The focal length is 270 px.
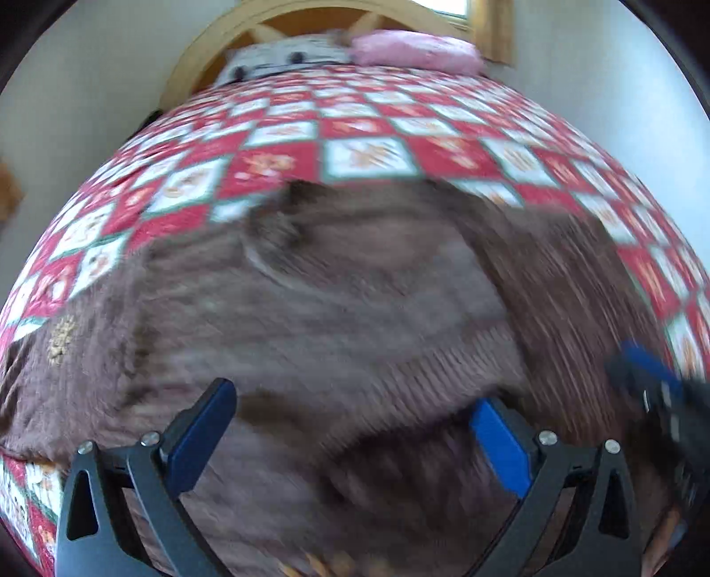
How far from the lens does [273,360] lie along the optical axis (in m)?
0.124

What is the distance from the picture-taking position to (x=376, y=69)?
0.702 m

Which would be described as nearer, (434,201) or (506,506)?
(506,506)

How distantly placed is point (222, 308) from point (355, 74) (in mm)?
867

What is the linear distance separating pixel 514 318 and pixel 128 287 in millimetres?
246

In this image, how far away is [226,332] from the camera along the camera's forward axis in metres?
0.131

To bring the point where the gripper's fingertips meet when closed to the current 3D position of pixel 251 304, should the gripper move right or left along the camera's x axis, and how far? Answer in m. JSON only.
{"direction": "left", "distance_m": 0.051}

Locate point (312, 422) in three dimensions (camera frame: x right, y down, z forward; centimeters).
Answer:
(-1.4, 5.1, 10.6)

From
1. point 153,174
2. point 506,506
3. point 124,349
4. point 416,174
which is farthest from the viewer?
point 153,174

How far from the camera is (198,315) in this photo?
13.5 centimetres

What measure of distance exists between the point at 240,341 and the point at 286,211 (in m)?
0.096

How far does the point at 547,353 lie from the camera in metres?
0.107

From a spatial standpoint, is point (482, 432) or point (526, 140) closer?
point (482, 432)

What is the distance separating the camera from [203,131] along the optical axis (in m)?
0.387

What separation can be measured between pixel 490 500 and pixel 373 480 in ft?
0.168

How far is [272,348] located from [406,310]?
6.9 centimetres

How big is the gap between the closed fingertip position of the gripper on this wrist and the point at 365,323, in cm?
2.6

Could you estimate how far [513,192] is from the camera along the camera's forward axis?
0.207m

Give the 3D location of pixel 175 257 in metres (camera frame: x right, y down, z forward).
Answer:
(-0.121, -0.032, 0.163)

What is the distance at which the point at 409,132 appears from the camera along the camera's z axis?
284 millimetres

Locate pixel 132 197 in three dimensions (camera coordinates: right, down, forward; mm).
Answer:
(-273, -135, 248)

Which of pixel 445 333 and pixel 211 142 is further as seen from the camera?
pixel 211 142

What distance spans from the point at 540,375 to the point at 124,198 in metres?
0.456

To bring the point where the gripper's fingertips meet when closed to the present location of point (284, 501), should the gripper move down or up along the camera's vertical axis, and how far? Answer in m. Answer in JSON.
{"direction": "down", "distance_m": 0.045}

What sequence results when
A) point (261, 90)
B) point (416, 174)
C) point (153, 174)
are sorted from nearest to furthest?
point (416, 174), point (153, 174), point (261, 90)

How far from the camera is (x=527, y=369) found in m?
0.105

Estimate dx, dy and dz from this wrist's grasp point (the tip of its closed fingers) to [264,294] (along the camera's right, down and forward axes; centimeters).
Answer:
(-4.5, -3.9, 1.3)
